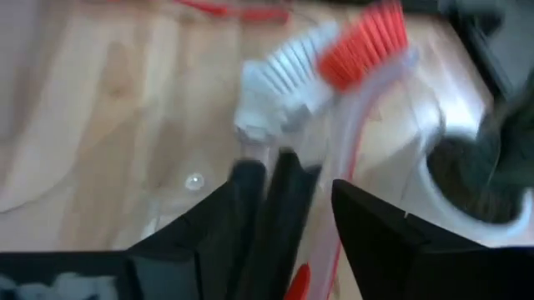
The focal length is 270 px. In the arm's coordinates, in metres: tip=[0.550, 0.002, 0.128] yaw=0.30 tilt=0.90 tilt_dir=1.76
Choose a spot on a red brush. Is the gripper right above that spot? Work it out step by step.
Red brush: at (373, 41)
Where the gripper would land: (269, 231)
Error right in the image ≈ 0.055 m
Error up in the image ≈ 0.100 m
Image right, in the arm's axes = (cos(yaw), sin(yaw)) = (cos(0.30), sin(0.30)) = (0.955, 0.296)
Image up, in the arm's axes = (-sin(yaw), cos(yaw)) = (-0.296, 0.955)
Move = error right × image right + error up × image up = 0.055 × (0.955, 0.296) + 0.100 × (-0.296, 0.955) = (0.023, 0.112) m
Goal = tip + move = (0.550, 0.002) + (0.023, 0.112) = (0.573, 0.114) m
Distance to move = √(0.023² + 0.112²) = 0.114 m
Lined up (within 0.02 m)? 0.114 ≥ 0.02, so no
